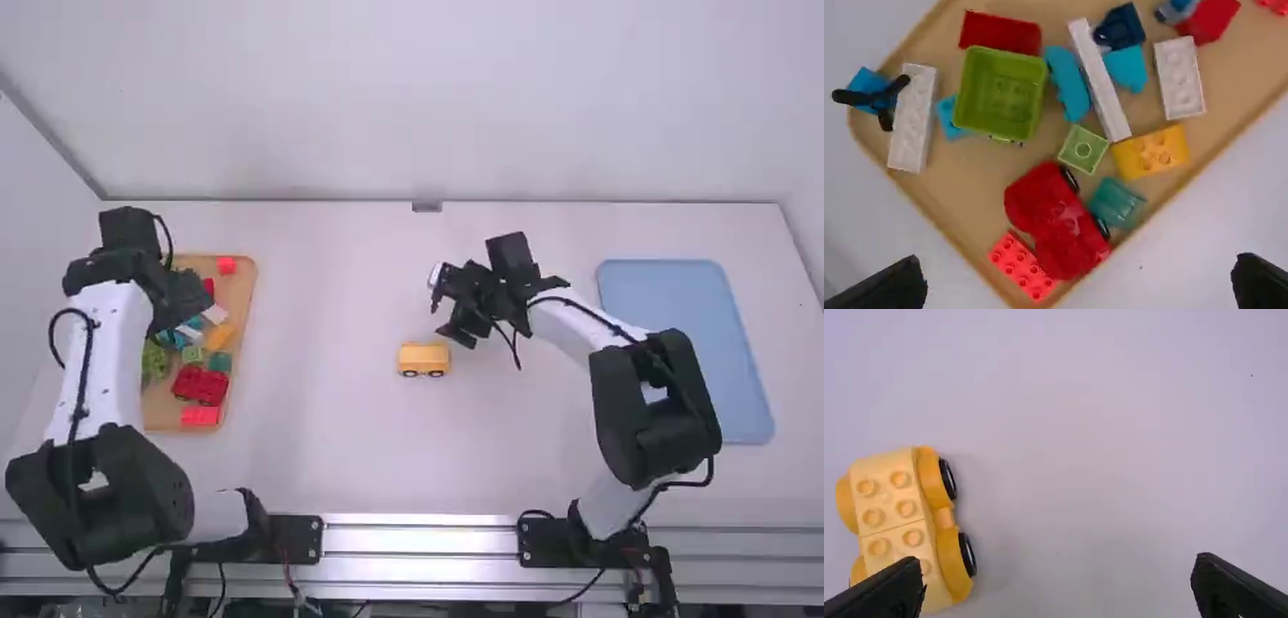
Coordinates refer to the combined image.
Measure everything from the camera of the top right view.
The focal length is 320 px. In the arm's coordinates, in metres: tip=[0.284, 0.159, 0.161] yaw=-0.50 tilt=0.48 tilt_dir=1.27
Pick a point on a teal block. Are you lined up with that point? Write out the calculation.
Teal block: at (1117, 203)
Spot straight below the gripper: (1101, 200)
Error right in the image ≈ 0.014 m
Error up in the image ≈ -0.003 m
Image right, in the arm's axes = (cos(yaw), sin(yaw)) = (cos(-0.50), sin(-0.50)) = (0.878, -0.479)
Image up, in the arm's axes = (-sin(yaw), cos(yaw)) = (0.479, 0.878)
Move = error right · image right + error up · image up = 0.014 · (0.878, -0.479) + (-0.003) · (0.479, 0.878) = (0.011, -0.009) m
New position = tip + move = (0.284, 0.159) + (0.011, -0.009) = (0.295, 0.150) m
Distance to move = √(0.011² + (-0.009)²) = 0.014 m
Lined up (within 0.02 m)? 0.014 < 0.02, so yes
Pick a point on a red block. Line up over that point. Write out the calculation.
Red block: at (1024, 266)
Spot straight below the gripper: (1101, 200)
Error right in the image ≈ -0.069 m
Error up in the image ≈ -0.060 m
Image right, in the arm's axes = (cos(yaw), sin(yaw)) = (cos(-0.50), sin(-0.50)) = (0.878, -0.479)
Image up, in the arm's axes = (-sin(yaw), cos(yaw)) = (0.479, 0.878)
Move = error right · image right + error up · image up = -0.069 · (0.878, -0.479) + (-0.060) · (0.479, 0.878) = (-0.089, -0.020) m
New position = tip + move = (0.284, 0.159) + (-0.089, -0.020) = (0.195, 0.139) m
Distance to move = √((-0.089)² + (-0.020)²) = 0.091 m
Already lined up (within 0.02 m)? 0.091 ≥ 0.02, so no
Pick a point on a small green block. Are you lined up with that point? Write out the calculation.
Small green block: at (1084, 149)
Spot straight below the gripper: (1101, 200)
Error right in the image ≈ -0.013 m
Error up in the image ≈ 0.043 m
Image right, in the arm's axes = (cos(yaw), sin(yaw)) = (cos(-0.50), sin(-0.50)) = (0.878, -0.479)
Image up, in the arm's axes = (-sin(yaw), cos(yaw)) = (0.479, 0.878)
Move = error right · image right + error up · image up = -0.013 · (0.878, -0.479) + 0.043 · (0.479, 0.878) = (0.009, 0.044) m
New position = tip + move = (0.284, 0.159) + (0.009, 0.044) = (0.293, 0.203) m
Distance to move = √(0.009² + 0.044²) = 0.045 m
Lined up (within 0.02 m)? 0.045 ≥ 0.02, so no
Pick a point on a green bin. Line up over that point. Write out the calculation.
Green bin: at (999, 92)
Spot straight below the gripper: (1101, 200)
Error right in the image ≈ -0.084 m
Error up in the image ≈ 0.092 m
Image right, in the arm's axes = (cos(yaw), sin(yaw)) = (cos(-0.50), sin(-0.50)) = (0.878, -0.479)
Image up, in the arm's axes = (-sin(yaw), cos(yaw)) = (0.479, 0.878)
Move = error right · image right + error up · image up = -0.084 · (0.878, -0.479) + 0.092 · (0.479, 0.878) = (-0.030, 0.121) m
New position = tip + move = (0.284, 0.159) + (-0.030, 0.121) = (0.254, 0.280) m
Distance to move = √((-0.030)² + 0.121²) = 0.125 m
Already lined up (within 0.02 m)? 0.125 ≥ 0.02, so no
